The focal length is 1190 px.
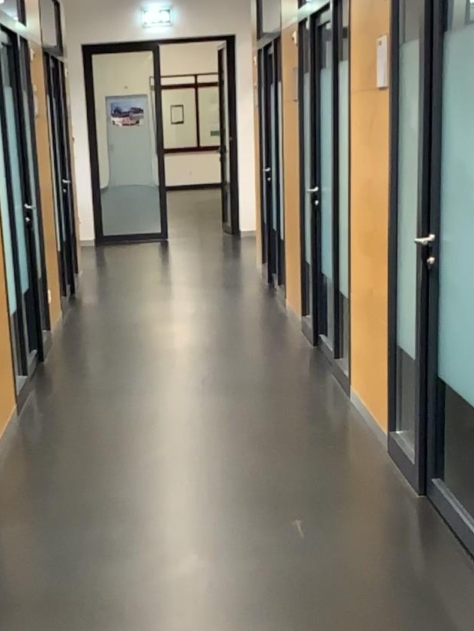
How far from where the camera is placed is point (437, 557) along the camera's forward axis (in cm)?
407

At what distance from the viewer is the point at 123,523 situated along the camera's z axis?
178 inches

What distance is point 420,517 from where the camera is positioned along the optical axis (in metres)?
4.48

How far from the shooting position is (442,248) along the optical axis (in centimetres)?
422

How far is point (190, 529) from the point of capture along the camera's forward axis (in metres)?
4.43

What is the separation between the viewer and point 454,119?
4.18 meters
